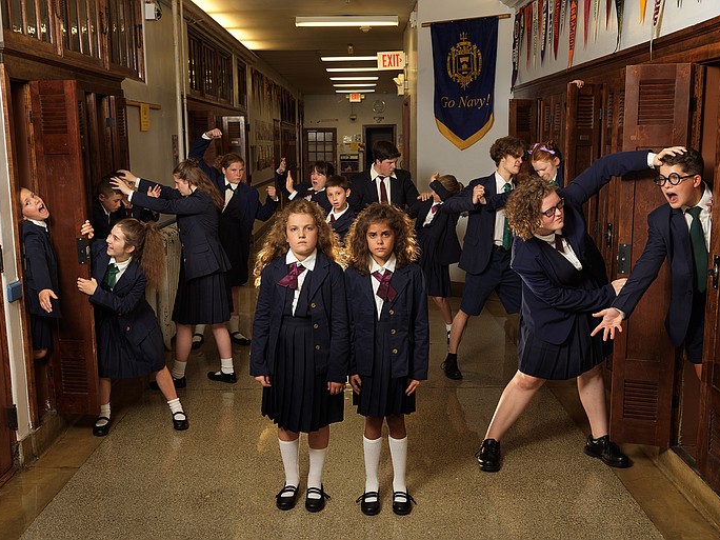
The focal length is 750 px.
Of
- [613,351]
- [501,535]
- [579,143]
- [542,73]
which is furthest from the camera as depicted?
[542,73]

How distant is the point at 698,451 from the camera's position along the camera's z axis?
11.6 feet

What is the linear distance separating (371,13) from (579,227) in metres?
6.89

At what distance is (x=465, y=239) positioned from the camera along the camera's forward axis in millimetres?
5275

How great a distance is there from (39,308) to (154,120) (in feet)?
10.4

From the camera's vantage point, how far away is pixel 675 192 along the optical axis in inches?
134

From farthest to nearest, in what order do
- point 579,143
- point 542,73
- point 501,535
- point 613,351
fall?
point 542,73 → point 579,143 → point 613,351 → point 501,535

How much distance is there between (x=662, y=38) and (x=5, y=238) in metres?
3.60

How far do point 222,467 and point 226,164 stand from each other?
2845 millimetres

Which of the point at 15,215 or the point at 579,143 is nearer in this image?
the point at 15,215

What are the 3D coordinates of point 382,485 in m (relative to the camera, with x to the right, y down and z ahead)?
(0.11, 1.08, 3.76)

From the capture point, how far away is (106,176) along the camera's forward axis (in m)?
4.63

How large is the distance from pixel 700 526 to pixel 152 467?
2.68m

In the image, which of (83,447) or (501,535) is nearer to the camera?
(501,535)

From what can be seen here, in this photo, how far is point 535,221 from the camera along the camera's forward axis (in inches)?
136

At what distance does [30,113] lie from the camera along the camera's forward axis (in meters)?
4.03

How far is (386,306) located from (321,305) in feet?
0.94

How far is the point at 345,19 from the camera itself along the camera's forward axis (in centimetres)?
969

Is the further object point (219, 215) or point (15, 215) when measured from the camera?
point (219, 215)

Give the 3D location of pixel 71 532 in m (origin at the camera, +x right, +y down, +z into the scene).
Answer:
(-1.27, 1.16, 3.31)

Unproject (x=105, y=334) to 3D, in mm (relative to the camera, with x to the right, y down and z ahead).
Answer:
(-1496, 378, 4413)

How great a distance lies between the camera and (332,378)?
332cm

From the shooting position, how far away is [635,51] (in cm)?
455
